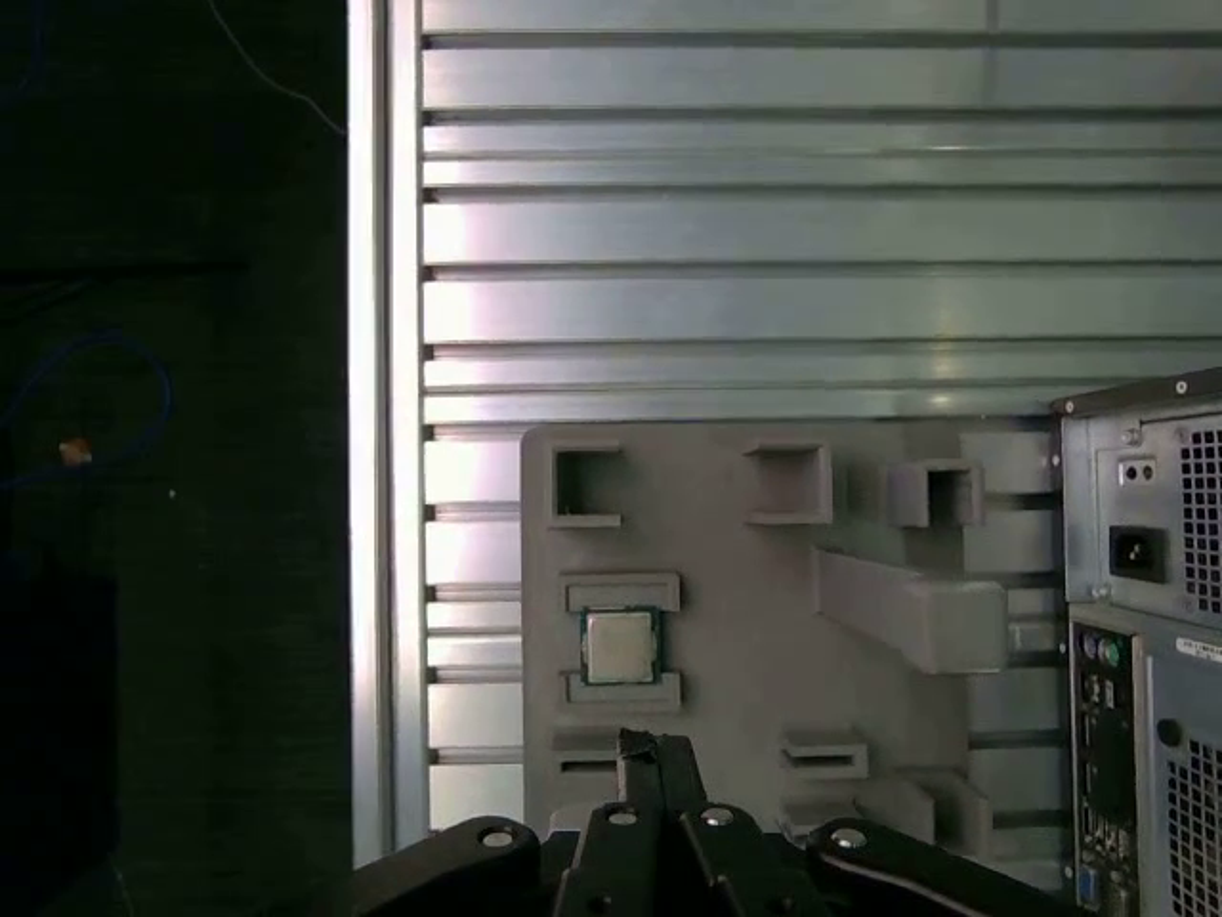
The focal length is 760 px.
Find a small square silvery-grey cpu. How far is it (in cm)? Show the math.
Pixel: (621, 639)
Opposite edges: (583, 646), (659, 646)
Size in the image = 659 - 583 = 76 px
Actual size ≈ 3.6 cm
Distance = focal length · actual size / size in the image = 760 · 3.6 / 76 = 36.0 cm
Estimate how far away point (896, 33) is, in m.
0.385
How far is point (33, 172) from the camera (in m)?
1.237
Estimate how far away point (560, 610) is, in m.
0.365
